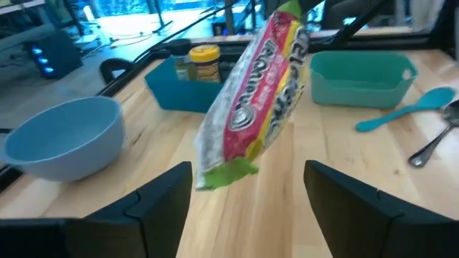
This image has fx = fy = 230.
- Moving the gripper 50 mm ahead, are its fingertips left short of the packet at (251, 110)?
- no
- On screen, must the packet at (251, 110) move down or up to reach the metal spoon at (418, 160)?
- down
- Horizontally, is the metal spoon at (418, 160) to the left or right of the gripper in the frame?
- right
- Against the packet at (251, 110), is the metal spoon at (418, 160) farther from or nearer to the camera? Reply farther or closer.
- farther
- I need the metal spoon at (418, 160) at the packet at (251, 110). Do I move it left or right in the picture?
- left
